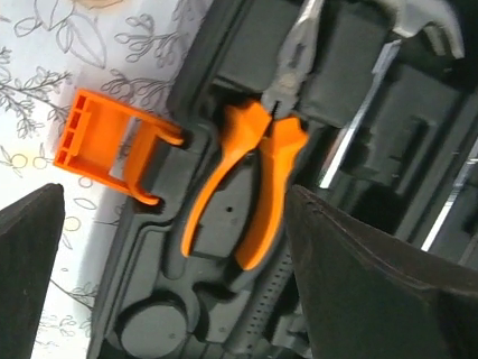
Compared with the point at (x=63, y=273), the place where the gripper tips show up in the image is higher.
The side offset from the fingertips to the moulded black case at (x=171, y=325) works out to 2 millimetres to the left.
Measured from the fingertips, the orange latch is 62 millimetres away.
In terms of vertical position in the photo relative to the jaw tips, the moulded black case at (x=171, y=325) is further down.
